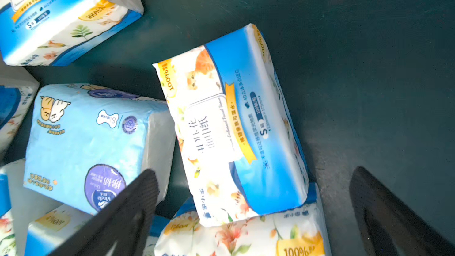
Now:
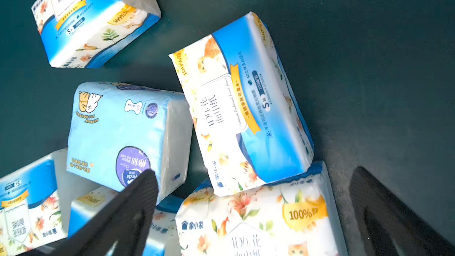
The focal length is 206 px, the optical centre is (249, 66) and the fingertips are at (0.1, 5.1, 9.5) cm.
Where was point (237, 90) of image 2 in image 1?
[231, 113]
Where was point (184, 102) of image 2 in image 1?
[168, 115]
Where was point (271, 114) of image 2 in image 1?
[268, 142]
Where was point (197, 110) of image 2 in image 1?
[184, 131]
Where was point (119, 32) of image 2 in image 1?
[92, 29]
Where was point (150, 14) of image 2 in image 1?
[131, 10]
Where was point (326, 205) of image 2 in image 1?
[323, 242]
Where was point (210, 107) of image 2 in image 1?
[200, 129]
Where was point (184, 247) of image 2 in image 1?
out of view
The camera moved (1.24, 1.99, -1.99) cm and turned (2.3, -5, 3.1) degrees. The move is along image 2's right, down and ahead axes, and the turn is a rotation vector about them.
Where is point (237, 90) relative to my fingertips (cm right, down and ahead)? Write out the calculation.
Match in image 1: (231, 113)
Lens distortion: small
Corrected for the turn = (231, 113) rotated by (-2.3, 5, -3.1) degrees = (252, 122)
Parallax in y = 122 − 90 = 32 px
Pixels from centre = 122 − 66 = 56 px
Depth = (focal length × move down − pixels from centre × move ahead) / parallax = (206 × 1.99 − 56 × (-1.99)) / 32 = (409.94 − (-111.44)) / 32 = 521.38 / 32 = 16.3 cm
Right of the camera = (x − centre x) × depth / focal length = (237 − 249) × 16.3 / 206 = -0.9 cm
Down from the camera = (y − centre y) × depth / focal length = (90 − 66) × 16.3 / 206 = 1.9 cm
From the fingertips = (right, down, depth) − fingertips = (-0.9, 1.9, 16.3) − (0.1, 5.1, 9.5) = (-1.0, -3.2, 6.8) cm
Between the fingers? no
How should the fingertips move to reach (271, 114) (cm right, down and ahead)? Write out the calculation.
Match in image 1: (268, 142)
Lens distortion: small
Corrected for the turn = (268, 142) rotated by (-2.3, 5, -3.1) degrees = (291, 151)
Parallax in y = 151 − 114 = 37 px
Pixels from centre = 151 − 66 = 85 px
Depth = (focal length × move down − pixels from centre × move ahead) / parallax = (206 × 1.99 − 85 × (-1.99)) / 37 = (409.94 − (-169.15)) / 37 = 579.09 / 37 = 15.7 cm
Right of the camera ≈ 1.7 cm
Down from the camera ≈ 3.4 cm
From the fingertips = (right, down, depth) − fingertips = (1.7, 3.4, 15.7) − (0.1, 5.1, 9.5) = (1.6, -1.7, 6.2) cm
Between the fingers? no
